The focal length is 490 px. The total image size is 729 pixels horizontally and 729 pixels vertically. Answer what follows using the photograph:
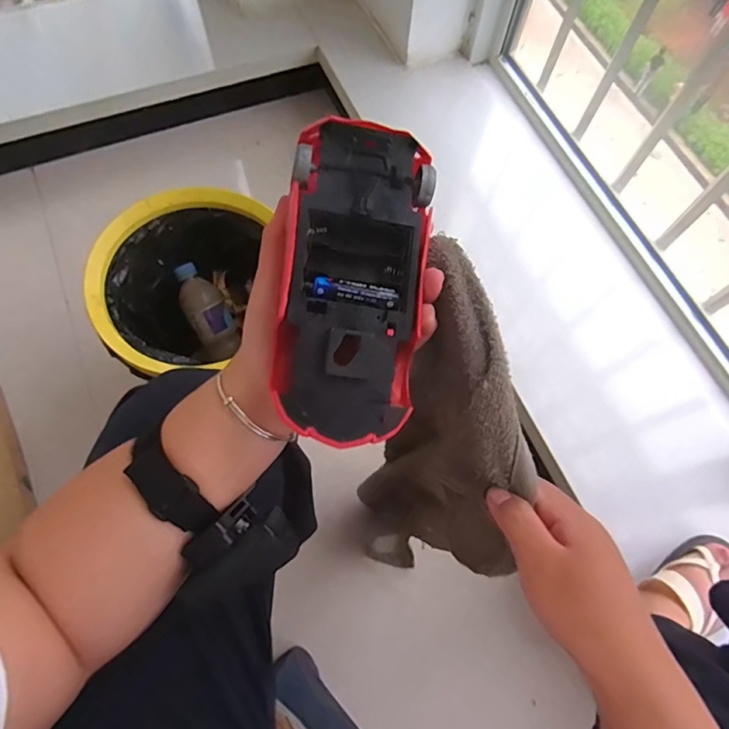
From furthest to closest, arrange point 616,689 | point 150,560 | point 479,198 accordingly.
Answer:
point 479,198, point 150,560, point 616,689

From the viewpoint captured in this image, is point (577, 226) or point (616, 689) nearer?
point (616, 689)

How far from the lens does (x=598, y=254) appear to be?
3.380 feet

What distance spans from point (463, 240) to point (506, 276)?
0.509 ft

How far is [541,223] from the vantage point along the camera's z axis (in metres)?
1.14

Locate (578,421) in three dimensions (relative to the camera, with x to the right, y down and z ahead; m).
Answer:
(0.540, 0.144, 1.226)

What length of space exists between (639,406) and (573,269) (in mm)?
337

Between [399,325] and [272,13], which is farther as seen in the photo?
[272,13]

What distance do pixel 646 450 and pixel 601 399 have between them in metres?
0.17

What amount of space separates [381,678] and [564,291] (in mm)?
907

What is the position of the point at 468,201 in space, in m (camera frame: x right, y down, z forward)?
(0.270, -0.425, 1.265)

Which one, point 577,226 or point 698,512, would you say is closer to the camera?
point 698,512

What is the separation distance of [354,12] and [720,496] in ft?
3.75

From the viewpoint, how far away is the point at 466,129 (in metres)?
1.11

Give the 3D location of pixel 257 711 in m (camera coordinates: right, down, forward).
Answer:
(-0.083, 0.267, 0.373)

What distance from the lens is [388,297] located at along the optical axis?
26.7cm

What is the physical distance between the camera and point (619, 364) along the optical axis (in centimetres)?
106.2

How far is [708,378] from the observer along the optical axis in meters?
0.80

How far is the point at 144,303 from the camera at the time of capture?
2.306ft

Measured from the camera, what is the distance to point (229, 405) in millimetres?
276

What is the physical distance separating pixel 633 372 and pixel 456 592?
0.60 meters

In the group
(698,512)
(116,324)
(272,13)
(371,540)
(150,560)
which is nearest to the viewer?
(150,560)

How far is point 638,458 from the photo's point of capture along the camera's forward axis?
3.371 feet
